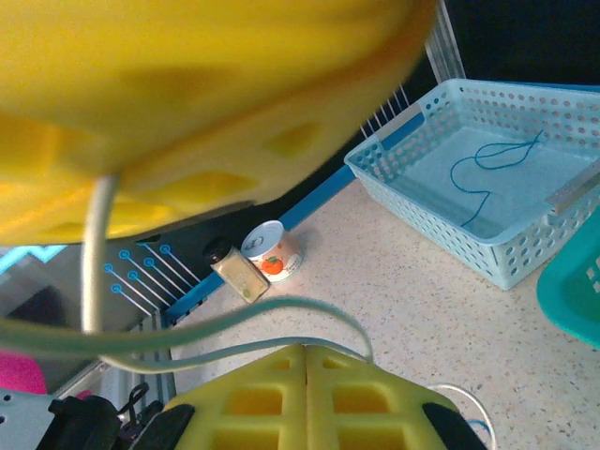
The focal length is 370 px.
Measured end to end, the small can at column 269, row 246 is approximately 9 centimeters.
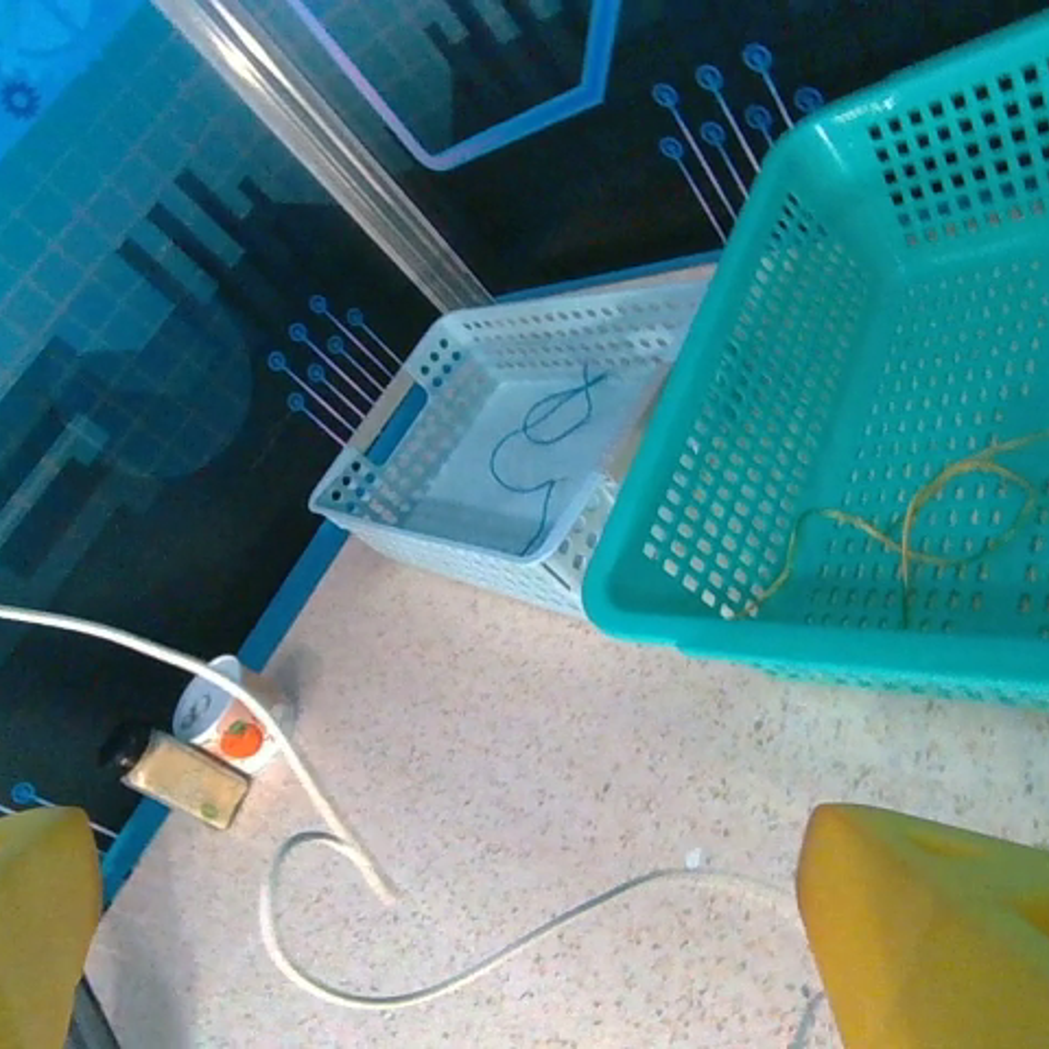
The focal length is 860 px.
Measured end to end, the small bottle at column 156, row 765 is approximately 11 centimeters.
